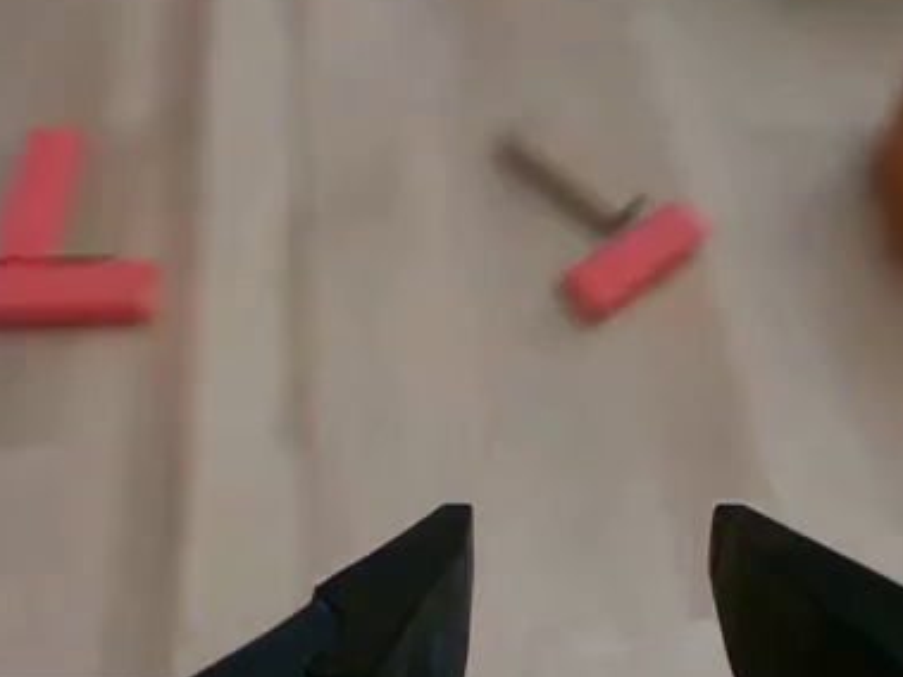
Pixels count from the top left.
Can you tell whether the red block at 634,261 is broader than 2in? Nope.
Looking at this photo, what's the depth of the red block at 634,261 (inches)? Leave out the unit. 14
